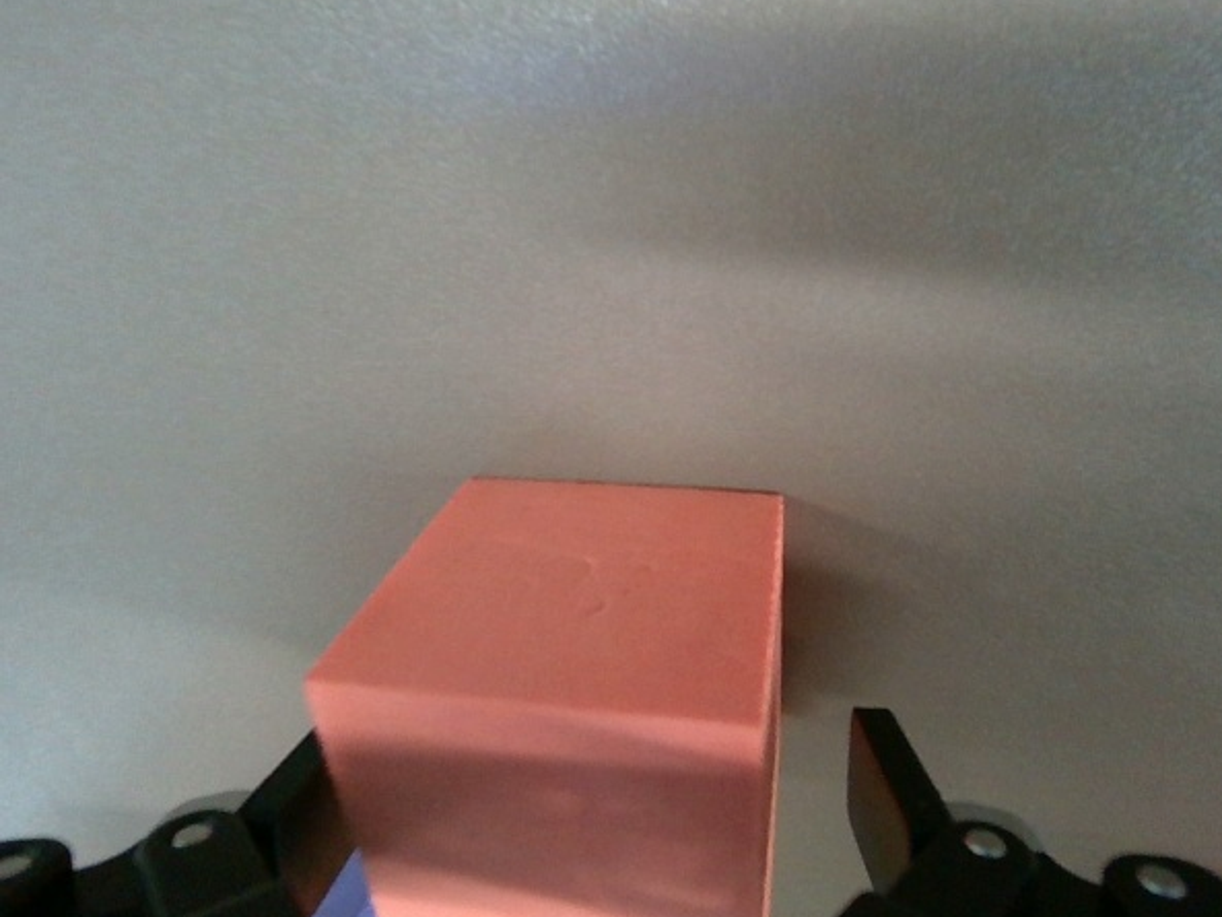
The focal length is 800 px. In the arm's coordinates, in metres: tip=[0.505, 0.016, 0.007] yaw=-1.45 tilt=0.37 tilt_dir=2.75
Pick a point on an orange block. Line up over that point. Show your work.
Orange block: at (547, 703)
Spot straight below the gripper: (630, 702)
Error right in the picture ≈ 0.005 m (measured in the arm's xy plane; from this camera angle, the point appears left of the landing spot)
Error up in the picture ≈ 0.053 m
Picture right, in the arm's axes = (cos(yaw), sin(yaw)) = (cos(-1.45), sin(-1.45)) = (0.121, -0.993)
Picture up, in the arm's axes = (-sin(yaw), cos(yaw)) = (0.993, 0.121)
Move = error right · picture right + error up · picture up = 0.005 · (0.121, -0.993) + 0.053 · (0.993, 0.121) = (0.053, 0.001) m
New position = tip + move = (0.505, 0.016) + (0.053, 0.001) = (0.558, 0.017) m
Length of the move = √(0.053² + 0.001²) = 0.053 m
Already lined up (within 0.02 m)? 0.053 ≥ 0.02, so no
